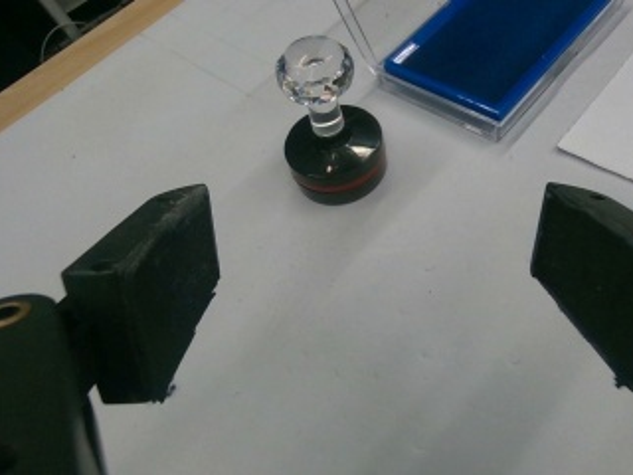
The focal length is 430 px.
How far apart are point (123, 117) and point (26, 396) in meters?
0.303

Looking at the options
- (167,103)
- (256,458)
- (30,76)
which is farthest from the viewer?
(30,76)

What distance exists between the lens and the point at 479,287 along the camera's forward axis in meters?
0.186

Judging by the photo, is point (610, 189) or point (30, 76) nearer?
point (610, 189)

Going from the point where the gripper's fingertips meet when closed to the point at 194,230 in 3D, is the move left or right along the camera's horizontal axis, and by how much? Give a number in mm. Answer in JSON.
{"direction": "left", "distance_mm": 40}

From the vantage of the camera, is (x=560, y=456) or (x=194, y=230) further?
(x=560, y=456)

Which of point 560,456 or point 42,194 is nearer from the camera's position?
point 560,456

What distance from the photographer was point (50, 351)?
62mm

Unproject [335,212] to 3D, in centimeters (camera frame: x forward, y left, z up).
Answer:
(22.8, -1.0, 1.3)

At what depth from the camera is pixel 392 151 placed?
0.239m

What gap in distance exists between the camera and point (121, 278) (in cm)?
7.0

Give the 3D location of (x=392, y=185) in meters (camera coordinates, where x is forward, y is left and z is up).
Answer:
(0.228, -0.041, 0.028)

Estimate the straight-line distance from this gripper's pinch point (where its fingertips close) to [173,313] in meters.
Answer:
0.051

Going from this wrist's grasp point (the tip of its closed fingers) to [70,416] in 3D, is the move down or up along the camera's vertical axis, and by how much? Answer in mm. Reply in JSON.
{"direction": "down", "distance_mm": 25}

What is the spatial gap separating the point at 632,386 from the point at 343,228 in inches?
6.23

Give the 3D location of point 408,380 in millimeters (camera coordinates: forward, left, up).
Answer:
(175, -38, -59)

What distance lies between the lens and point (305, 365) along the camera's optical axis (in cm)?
19.0

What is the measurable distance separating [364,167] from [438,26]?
11.8cm

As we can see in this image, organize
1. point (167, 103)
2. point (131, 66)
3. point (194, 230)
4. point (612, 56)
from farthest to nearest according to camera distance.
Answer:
point (131, 66), point (167, 103), point (612, 56), point (194, 230)

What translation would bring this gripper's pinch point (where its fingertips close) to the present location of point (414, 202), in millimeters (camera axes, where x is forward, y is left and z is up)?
(111, -36, 13)

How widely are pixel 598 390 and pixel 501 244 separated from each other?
0.071 metres

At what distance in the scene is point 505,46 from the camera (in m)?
0.239

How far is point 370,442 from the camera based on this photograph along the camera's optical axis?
0.167m

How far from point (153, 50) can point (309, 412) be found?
1.027 feet

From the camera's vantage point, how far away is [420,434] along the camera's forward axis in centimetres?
16.4

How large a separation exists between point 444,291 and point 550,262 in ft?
0.319

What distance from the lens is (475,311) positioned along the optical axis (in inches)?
7.15
